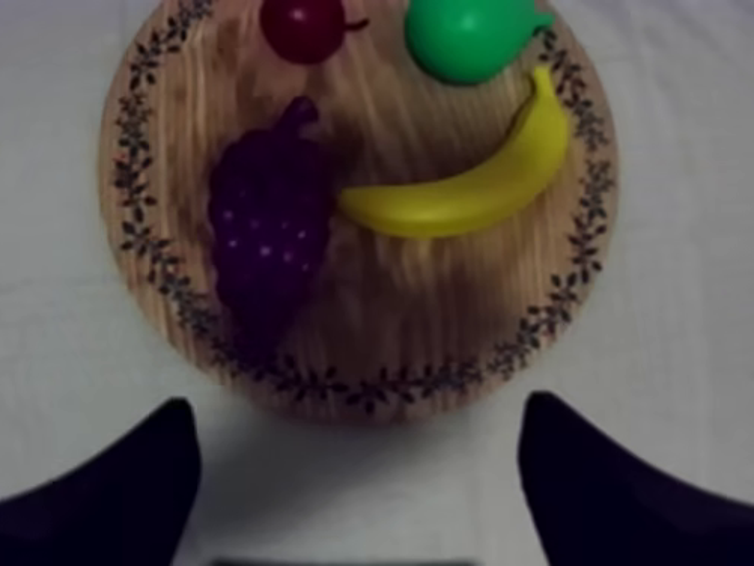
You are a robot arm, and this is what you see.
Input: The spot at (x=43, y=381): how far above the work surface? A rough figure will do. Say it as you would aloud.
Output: Zero centimetres
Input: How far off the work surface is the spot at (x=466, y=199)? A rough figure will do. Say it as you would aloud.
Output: Four centimetres
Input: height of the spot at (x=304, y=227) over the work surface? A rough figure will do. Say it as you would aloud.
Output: Four centimetres
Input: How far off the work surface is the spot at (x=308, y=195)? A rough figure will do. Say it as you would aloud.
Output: Four centimetres
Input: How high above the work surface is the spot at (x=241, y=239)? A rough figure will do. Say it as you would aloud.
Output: Four centimetres
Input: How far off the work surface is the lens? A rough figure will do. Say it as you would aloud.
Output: Thirty-two centimetres
